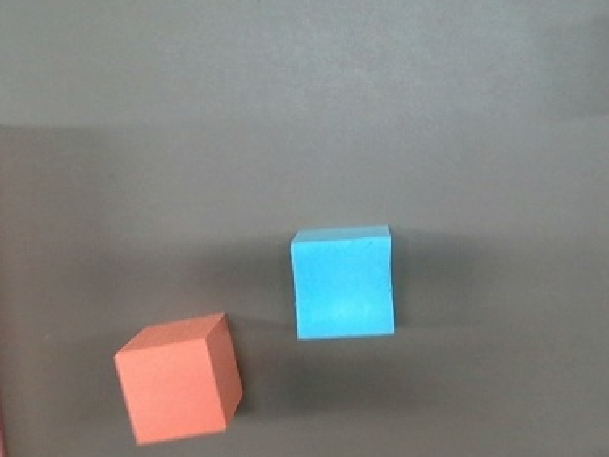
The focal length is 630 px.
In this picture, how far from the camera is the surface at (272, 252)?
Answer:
The surface at (272, 252) sits about 0.431 m away.
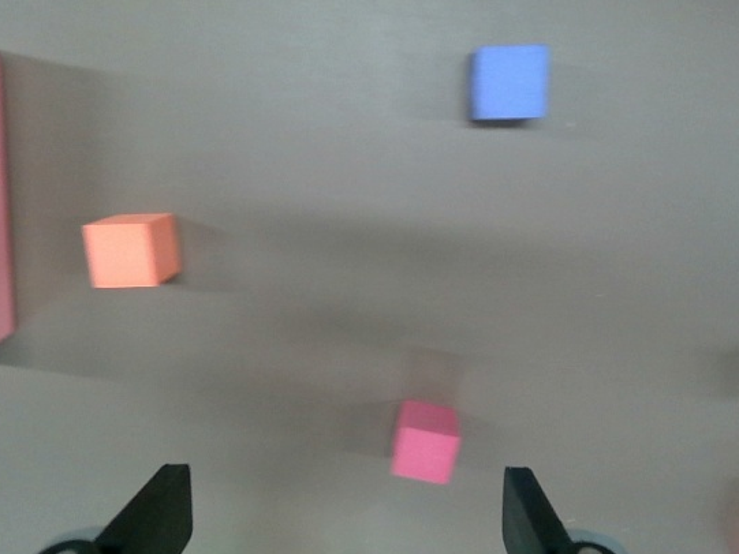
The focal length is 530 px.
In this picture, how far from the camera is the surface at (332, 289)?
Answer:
The surface at (332, 289) sits about 0.563 m away.
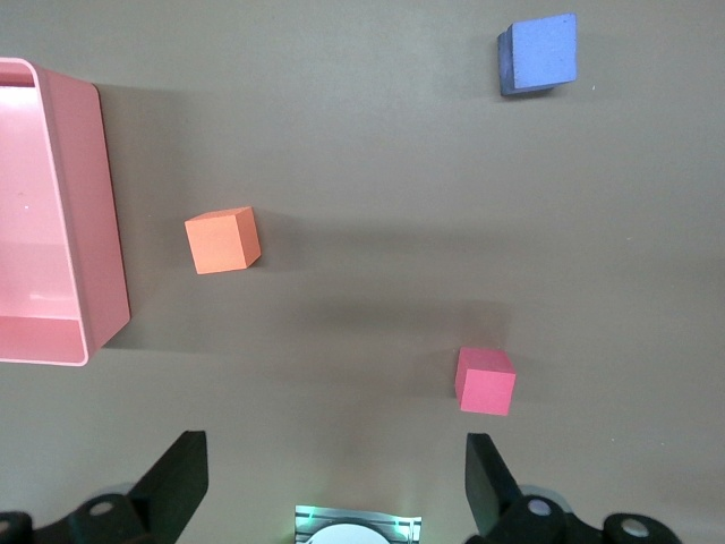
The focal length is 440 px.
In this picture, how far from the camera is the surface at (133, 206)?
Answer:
The surface at (133, 206) sits about 0.541 m away.
